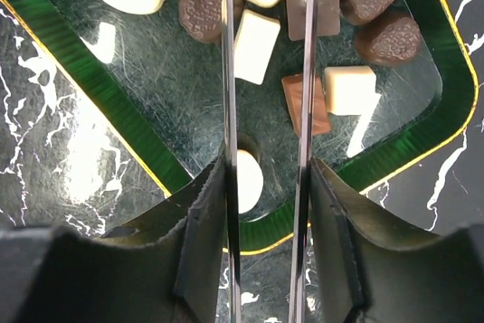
With a tolerance of 30 mm, is the gripper pointed at the tray at [154, 80]?
(A) No
(B) Yes
Answer: (A)
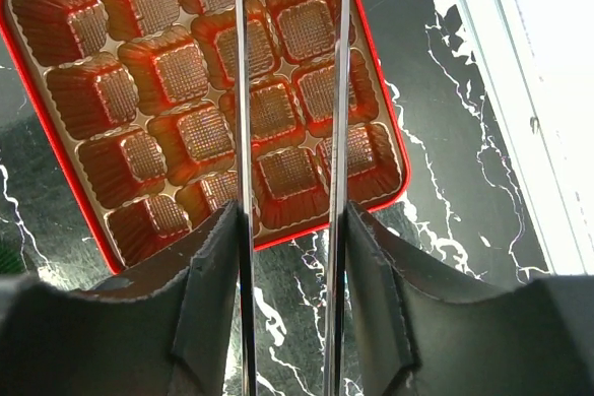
With a tolerance of 48 mm, is the gripper pointed at the tray at [116, 25]?
(A) Yes
(B) No
Answer: (B)
